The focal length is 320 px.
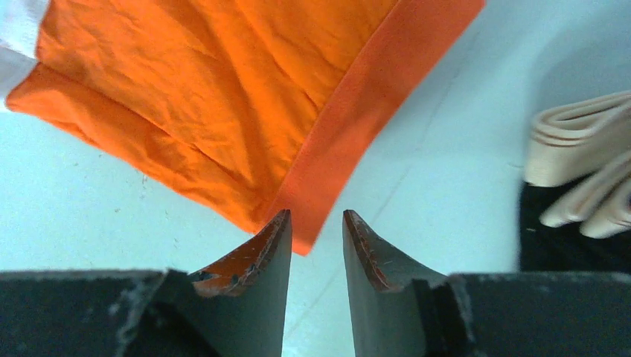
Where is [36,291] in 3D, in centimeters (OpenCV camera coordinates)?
(-3.0, 1.2, 3.4)

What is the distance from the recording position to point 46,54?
0.16 metres

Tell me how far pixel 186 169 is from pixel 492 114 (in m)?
0.16

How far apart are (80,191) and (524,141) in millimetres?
261

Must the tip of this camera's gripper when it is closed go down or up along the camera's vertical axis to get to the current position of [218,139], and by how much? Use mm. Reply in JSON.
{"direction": "up", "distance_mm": 38}

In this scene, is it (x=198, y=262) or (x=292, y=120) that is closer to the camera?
(x=292, y=120)

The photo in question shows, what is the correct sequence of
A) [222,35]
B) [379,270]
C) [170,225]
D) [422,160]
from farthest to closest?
[170,225] > [422,160] > [222,35] > [379,270]

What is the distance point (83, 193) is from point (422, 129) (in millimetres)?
206

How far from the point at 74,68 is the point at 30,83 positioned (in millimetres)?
21

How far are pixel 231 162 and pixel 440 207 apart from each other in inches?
4.66

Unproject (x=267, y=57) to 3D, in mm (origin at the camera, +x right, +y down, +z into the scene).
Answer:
(-25, -60, 156)

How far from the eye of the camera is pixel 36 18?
15.5 cm

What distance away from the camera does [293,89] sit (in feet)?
0.53

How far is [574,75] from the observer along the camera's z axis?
0.522 ft

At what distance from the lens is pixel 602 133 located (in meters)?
0.14

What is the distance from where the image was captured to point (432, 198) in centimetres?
18.2

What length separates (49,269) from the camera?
21.5 cm

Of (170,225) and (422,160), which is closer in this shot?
(422,160)

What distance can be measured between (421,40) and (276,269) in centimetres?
12.4

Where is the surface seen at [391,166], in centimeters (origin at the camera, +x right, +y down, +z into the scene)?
(4.1, -0.8, 17.8)

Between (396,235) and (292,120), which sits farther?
(396,235)

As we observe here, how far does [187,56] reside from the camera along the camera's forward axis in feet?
0.51

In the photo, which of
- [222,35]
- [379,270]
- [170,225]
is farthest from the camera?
[170,225]

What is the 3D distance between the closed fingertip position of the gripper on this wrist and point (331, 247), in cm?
5.2

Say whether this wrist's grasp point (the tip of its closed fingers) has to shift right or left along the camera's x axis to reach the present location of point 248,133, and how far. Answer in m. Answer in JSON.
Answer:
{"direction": "left", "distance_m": 0.035}

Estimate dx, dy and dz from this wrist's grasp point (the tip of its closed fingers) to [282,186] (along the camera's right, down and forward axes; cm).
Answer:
(-1.8, -1.4, 2.1)

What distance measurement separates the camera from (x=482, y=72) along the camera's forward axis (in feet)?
0.53
